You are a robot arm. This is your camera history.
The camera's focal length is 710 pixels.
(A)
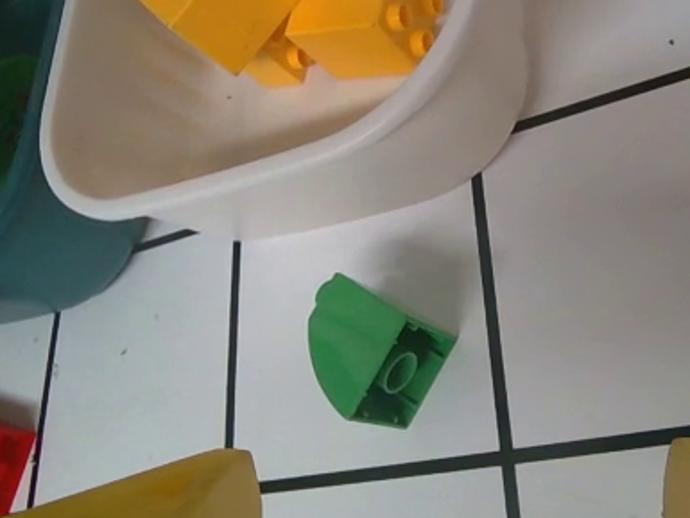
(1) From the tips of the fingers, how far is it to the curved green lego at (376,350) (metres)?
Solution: Something like 0.097 metres.
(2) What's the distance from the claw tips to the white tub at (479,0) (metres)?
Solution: 0.117 metres.
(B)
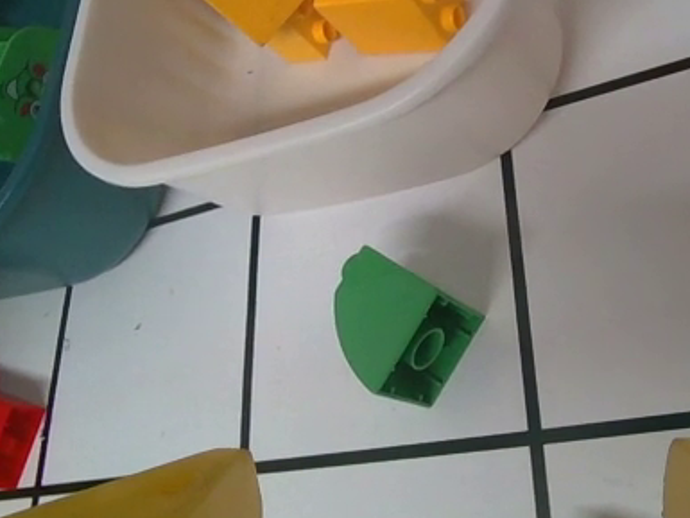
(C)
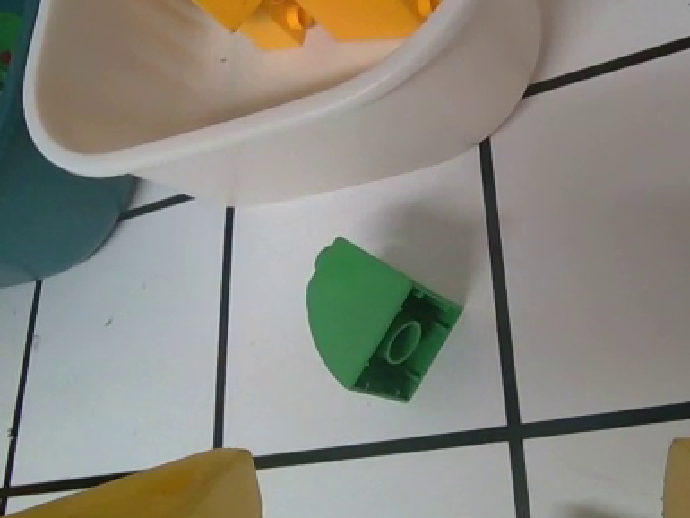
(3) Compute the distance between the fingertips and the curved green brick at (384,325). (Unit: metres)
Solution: 0.086 metres in a straight line.
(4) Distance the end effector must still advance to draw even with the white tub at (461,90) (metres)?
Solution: Approx. 0.113 metres.
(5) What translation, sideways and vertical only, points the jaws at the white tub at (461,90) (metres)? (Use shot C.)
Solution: Approximately 0.003 metres to the right and 0.021 metres up.
